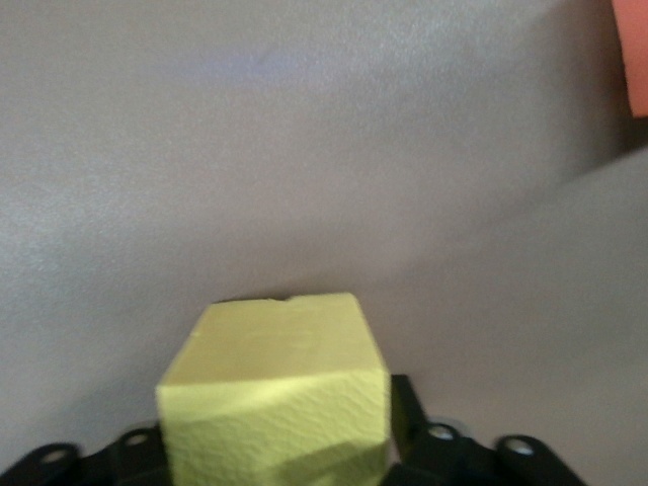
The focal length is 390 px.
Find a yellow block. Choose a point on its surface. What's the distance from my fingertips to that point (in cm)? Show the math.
Where the fingertips would meet: at (300, 387), depth ≈ 16.4 cm
Yellow block: at (273, 395), depth ≈ 9.5 cm
Forward = object depth − fingertip depth = 9.5 − 16.4 = -6.9 cm
Right of the fingertips ≈ -0.2 cm
Down from the fingertips ≈ -2.3 cm
Straight-line distance = √(forward² + right² + down²) = √((-6.9)² + (-0.2)² + (-2.3)²) = 7.3 cm
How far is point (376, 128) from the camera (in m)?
0.15
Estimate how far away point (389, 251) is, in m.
0.16
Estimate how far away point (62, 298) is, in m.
0.15
